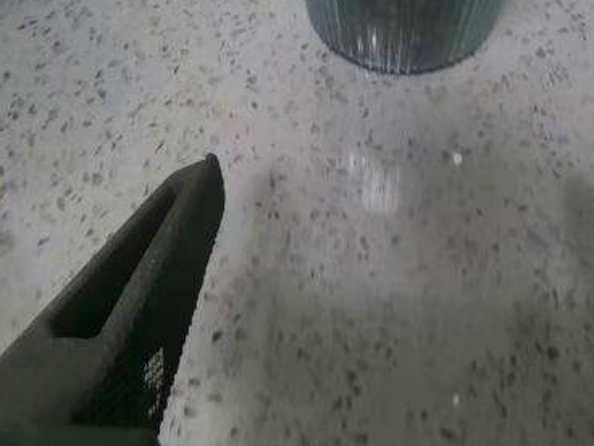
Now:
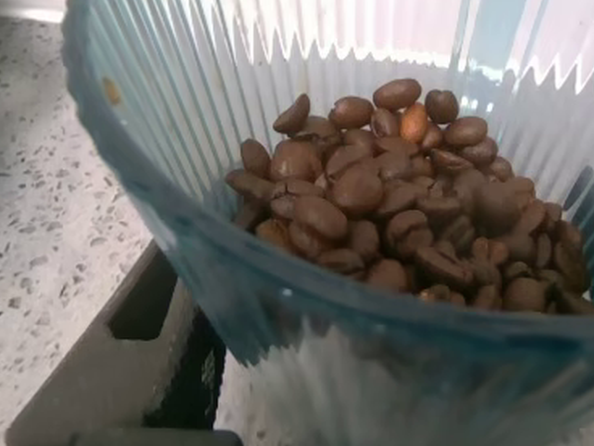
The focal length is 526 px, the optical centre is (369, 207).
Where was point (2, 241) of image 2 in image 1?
out of view
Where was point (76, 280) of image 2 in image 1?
out of view
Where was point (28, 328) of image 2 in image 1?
out of view
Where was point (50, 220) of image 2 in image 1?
out of view
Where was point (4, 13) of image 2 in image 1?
out of view
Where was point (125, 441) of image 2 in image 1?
on the gripper
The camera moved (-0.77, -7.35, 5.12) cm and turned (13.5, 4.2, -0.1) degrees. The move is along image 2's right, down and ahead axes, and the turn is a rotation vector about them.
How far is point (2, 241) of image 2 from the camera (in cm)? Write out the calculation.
Same point in image 1: out of view, so can't triangulate
Depth by eye ≈ 17.1 cm
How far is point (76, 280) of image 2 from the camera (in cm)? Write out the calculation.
Same point in image 1: out of view, so can't triangulate
Depth by eye ≈ 16.5 cm
